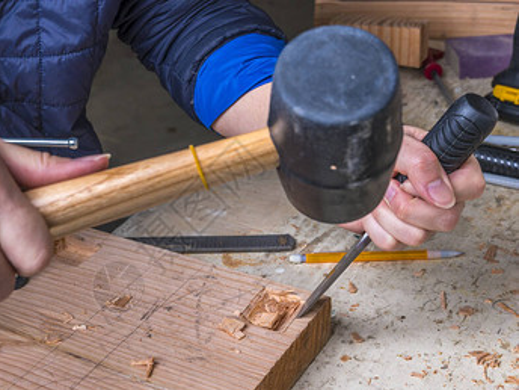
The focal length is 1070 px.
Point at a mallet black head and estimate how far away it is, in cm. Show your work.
Location: (335, 121)
Edges: (335, 222), (337, 26)
Apparent size = √((337 - 335)² + (222 - 26)²) = 196 px
Actual size ≈ 11.9 cm
Depth = focal length · actual size / apparent size = 1070 · 11.9 / 196 = 65.0 cm
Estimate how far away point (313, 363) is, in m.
0.83
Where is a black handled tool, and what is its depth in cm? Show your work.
Location: (448, 153)
Edges: (297, 315), (486, 100)
Apparent size = √((486 - 297)² + (315 - 100)²) = 286 px
Actual size ≈ 21.3 cm
Depth = focal length · actual size / apparent size = 1070 · 21.3 / 286 = 79.7 cm
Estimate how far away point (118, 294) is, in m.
0.86
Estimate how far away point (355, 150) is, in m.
0.65
